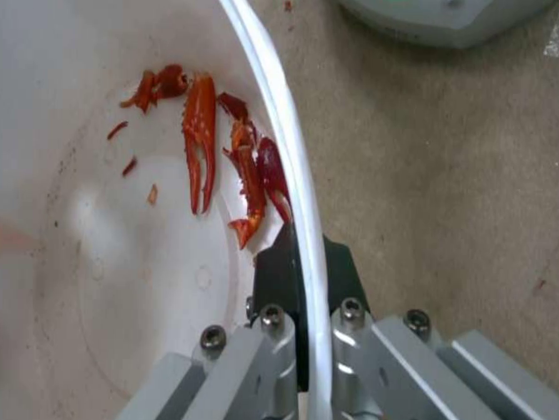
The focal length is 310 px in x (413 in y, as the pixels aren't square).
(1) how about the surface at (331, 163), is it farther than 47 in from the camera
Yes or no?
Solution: no
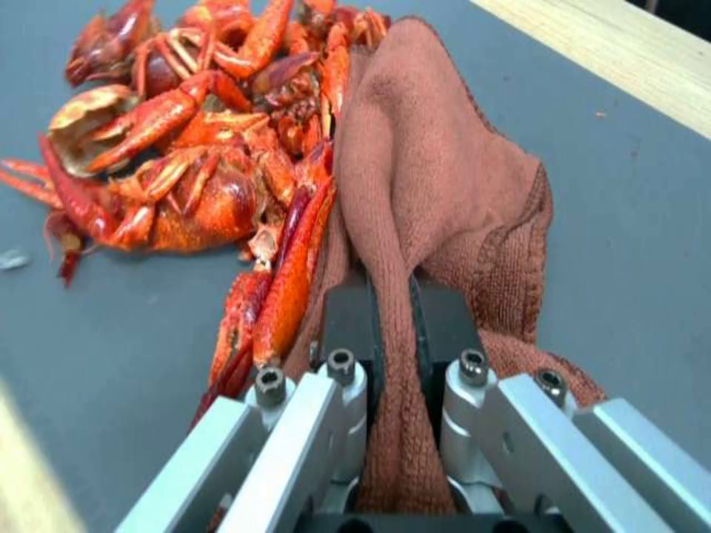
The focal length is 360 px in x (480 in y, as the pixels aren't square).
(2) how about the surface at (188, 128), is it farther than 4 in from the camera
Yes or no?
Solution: yes
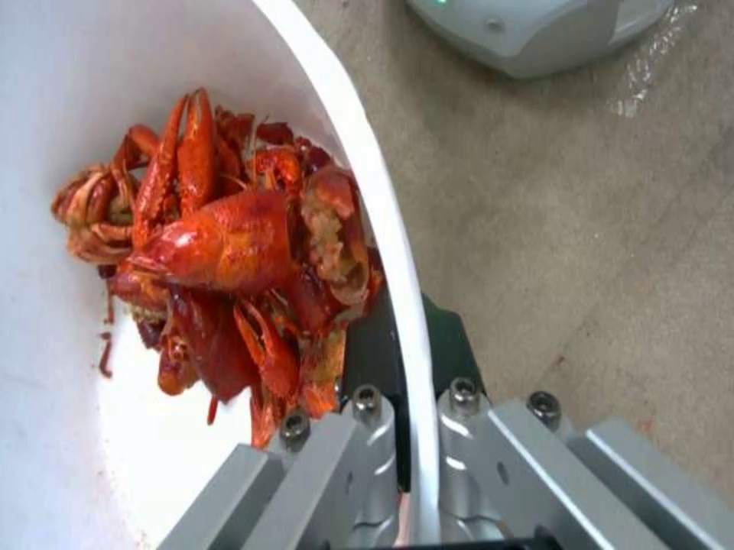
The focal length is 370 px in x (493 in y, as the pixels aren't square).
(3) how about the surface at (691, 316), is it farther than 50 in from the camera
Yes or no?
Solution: no
